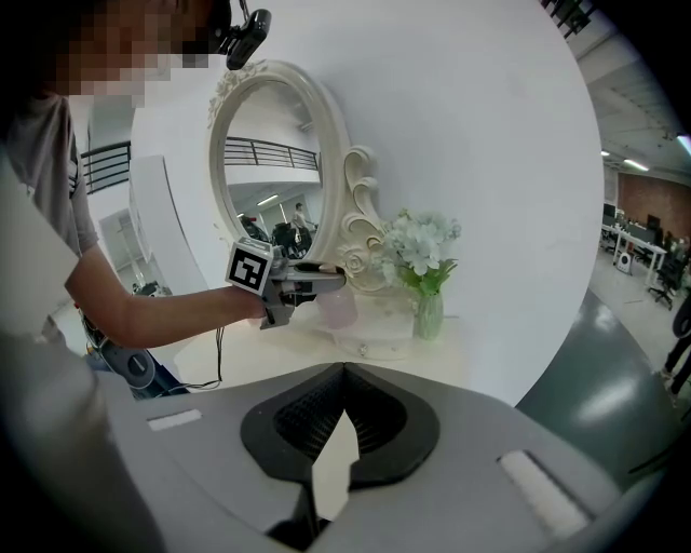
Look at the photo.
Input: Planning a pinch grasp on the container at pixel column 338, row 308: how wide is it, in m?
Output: 0.07m.
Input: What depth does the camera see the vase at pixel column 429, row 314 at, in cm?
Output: 31cm.
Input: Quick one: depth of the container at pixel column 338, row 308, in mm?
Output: 294mm.
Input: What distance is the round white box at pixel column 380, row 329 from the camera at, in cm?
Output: 32cm.
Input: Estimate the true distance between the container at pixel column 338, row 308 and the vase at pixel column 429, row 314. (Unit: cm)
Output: 19cm.
